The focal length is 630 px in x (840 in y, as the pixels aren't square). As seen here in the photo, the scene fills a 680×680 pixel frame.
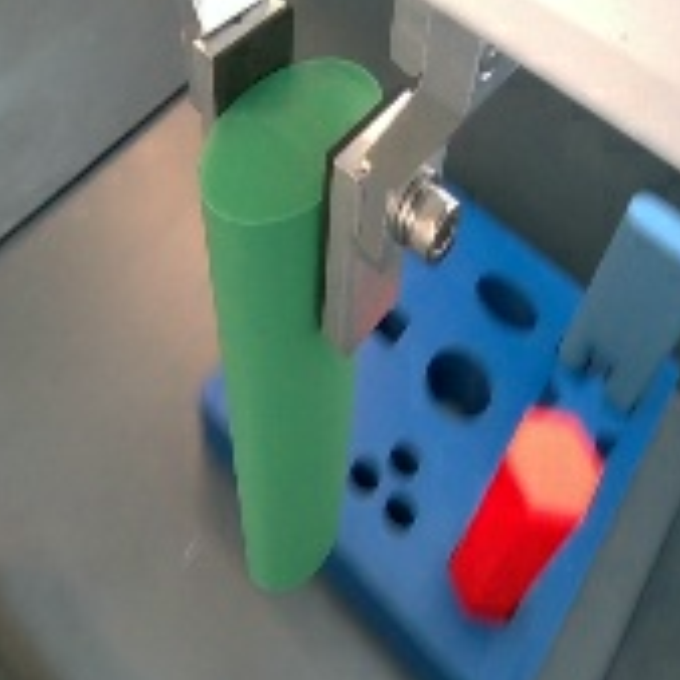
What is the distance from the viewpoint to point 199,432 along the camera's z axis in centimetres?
44.0

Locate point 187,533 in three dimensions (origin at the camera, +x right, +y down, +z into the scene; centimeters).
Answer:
(-10.2, 9.6, 40.6)

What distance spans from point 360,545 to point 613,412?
18.4cm

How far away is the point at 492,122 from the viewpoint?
513mm

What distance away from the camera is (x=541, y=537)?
283mm

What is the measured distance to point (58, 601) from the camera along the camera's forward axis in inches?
14.77

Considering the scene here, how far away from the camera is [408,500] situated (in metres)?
0.381

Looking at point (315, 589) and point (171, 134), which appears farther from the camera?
point (171, 134)

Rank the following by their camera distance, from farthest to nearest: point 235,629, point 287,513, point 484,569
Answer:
point 235,629 → point 484,569 → point 287,513

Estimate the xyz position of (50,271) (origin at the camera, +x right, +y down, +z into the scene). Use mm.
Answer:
(-236, -42, 491)

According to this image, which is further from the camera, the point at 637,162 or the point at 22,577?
the point at 637,162

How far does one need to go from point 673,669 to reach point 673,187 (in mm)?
237

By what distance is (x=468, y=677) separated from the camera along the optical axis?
13.29 inches

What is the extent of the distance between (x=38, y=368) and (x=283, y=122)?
0.386 m

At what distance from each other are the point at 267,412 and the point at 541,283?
1.144 feet

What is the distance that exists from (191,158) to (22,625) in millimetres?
329

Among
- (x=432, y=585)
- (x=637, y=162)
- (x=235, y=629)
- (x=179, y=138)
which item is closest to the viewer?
(x=432, y=585)

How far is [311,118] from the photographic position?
0.131 metres

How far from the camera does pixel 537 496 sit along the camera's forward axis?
27.4 centimetres

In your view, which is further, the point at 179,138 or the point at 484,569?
the point at 179,138

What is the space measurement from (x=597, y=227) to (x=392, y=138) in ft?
1.406

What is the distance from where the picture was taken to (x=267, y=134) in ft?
0.427

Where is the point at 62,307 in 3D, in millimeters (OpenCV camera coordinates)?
(-219, -19, 475)
